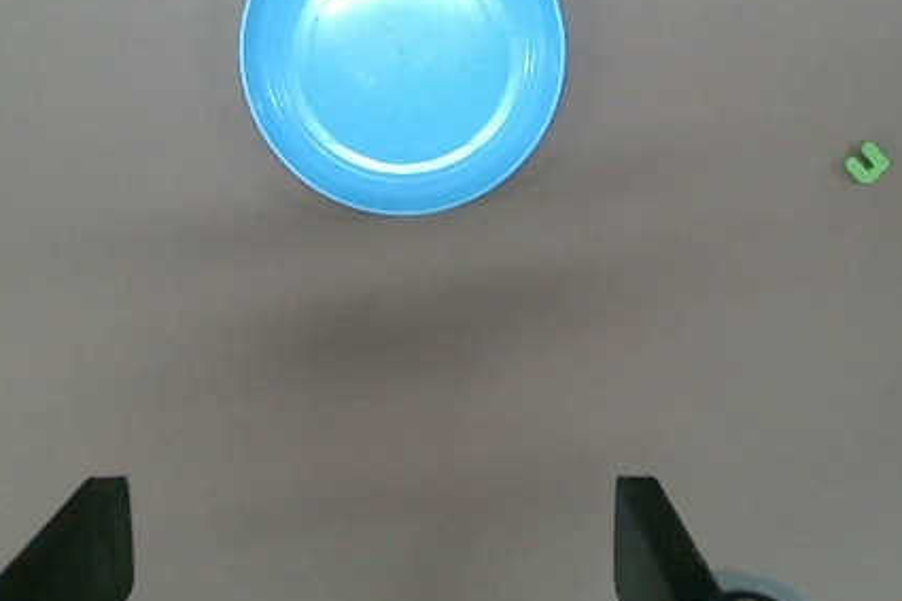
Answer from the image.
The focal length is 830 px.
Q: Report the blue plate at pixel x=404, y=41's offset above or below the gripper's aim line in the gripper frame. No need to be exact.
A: up by 5 in
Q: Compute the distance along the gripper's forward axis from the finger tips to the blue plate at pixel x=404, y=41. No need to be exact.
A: 14 in
